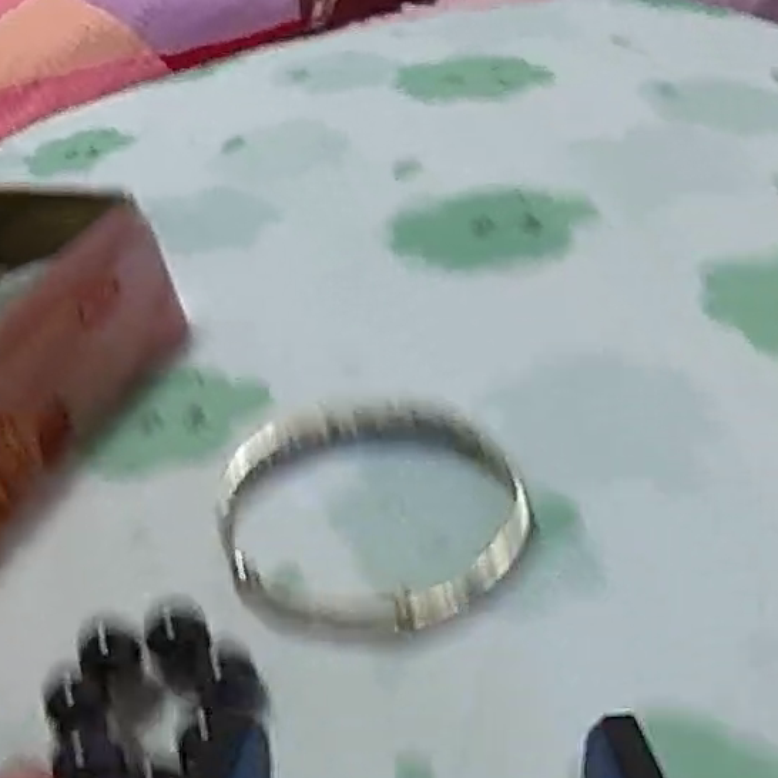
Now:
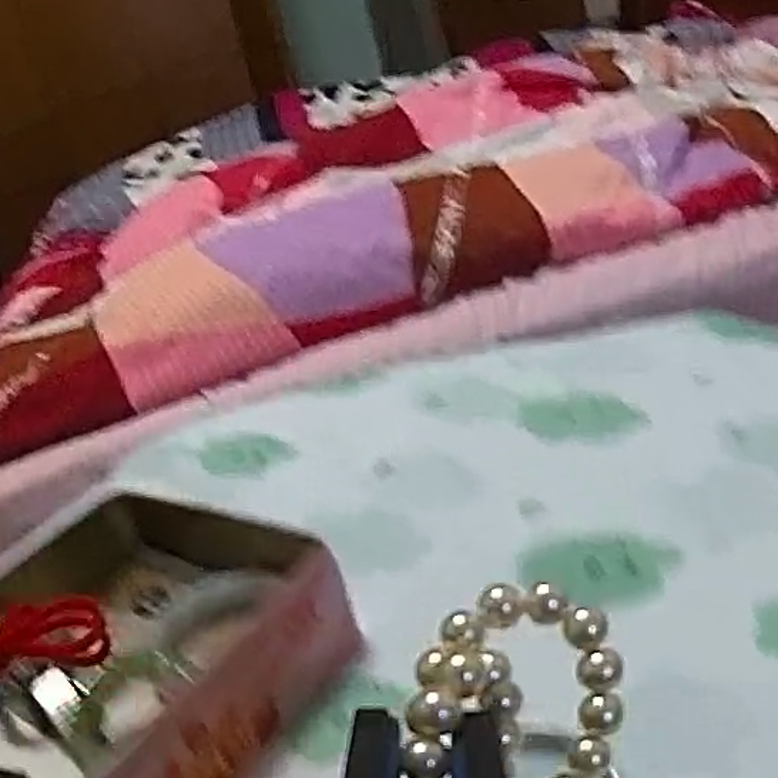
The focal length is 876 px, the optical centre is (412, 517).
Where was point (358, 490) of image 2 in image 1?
[202, 170]
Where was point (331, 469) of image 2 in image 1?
[172, 152]
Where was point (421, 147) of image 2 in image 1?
out of view
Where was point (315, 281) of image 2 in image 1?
[193, 12]
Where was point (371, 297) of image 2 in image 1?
[254, 24]
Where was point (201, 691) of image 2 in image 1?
out of view
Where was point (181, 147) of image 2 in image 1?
out of view
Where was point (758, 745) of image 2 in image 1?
[715, 437]
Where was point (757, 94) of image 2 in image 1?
out of view
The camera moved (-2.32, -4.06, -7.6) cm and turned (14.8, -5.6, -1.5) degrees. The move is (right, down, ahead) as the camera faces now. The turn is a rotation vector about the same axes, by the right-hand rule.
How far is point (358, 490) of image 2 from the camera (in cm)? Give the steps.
Same point in image 1: (202, 170)
Lens distortion: too large to triangulate
Depth by eye: about 44.4 cm
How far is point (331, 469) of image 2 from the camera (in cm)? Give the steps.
Same point in image 1: (172, 152)
Lens distortion: too large to triangulate
Depth by eye: about 46.4 cm
